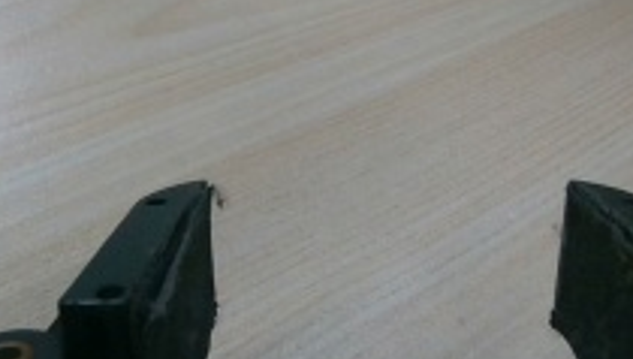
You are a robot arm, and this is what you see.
The distance between the lens and pixel (119, 161) is one hundred forty-seven millimetres.
distance from pixel (411, 122) to pixel (429, 25) is roughly forty-two millimetres
From where the picture was taken, pixel (622, 146) is about one hundred sixty-three millimetres away.
Depth-wise, of pixel (498, 276) and pixel (589, 70), the nearer is pixel (498, 276).
The distance from the camera to pixel (631, 188) is one hundred fifty-three millimetres.
In this image, the depth of pixel (411, 122) is roughly one hundred sixty-three millimetres.
Along the camera's viewing axis, pixel (429, 25) is one hundred ninety-one millimetres out.
